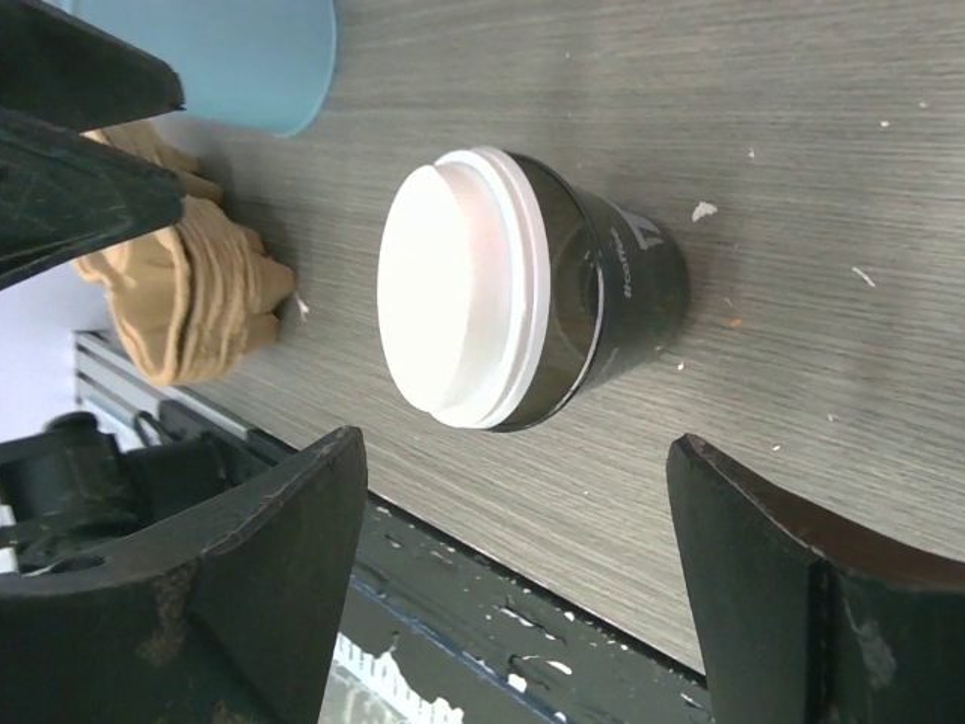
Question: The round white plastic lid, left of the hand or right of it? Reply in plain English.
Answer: Pretty sure it's left.

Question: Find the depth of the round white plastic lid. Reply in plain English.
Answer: 17.6 cm.

